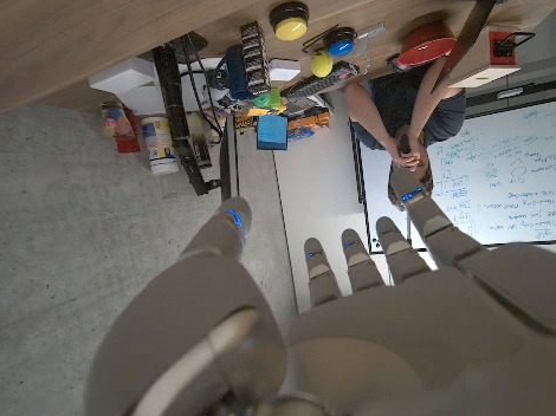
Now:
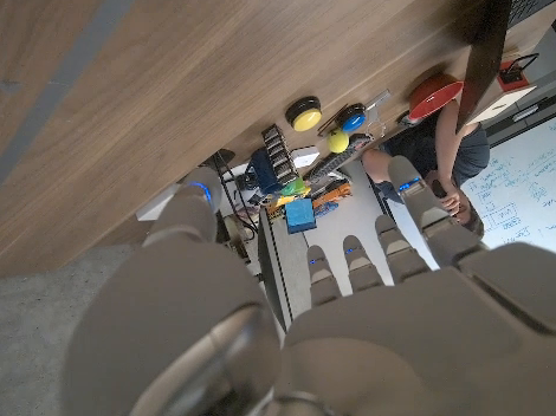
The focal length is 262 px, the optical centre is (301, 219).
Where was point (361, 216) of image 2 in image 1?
[334, 151]
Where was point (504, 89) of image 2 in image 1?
[492, 61]
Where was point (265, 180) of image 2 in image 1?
[236, 83]
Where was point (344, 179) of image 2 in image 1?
[326, 107]
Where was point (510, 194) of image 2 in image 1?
[467, 167]
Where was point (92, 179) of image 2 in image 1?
[35, 21]
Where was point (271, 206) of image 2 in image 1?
[242, 114]
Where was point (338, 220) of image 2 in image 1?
[310, 148]
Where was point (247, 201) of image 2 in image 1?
[216, 101]
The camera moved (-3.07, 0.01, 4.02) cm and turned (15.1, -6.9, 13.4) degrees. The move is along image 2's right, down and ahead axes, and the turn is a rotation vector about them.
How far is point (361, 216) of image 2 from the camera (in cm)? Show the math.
Same point in image 1: (334, 151)
Lens distortion: small
Corrected for the turn = (334, 151) rotated by (-15.1, 6.9, -13.4) degrees = (356, 211)
Disparity in x = 356 − 361 = -5 px, too small to triangulate
Depth by eye ≈ 211.7 cm
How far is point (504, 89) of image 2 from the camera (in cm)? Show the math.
Same point in image 1: (492, 61)
Lens distortion: small, but non-square pixels can throw off triangulation
Depth by eye ≈ 78.3 cm
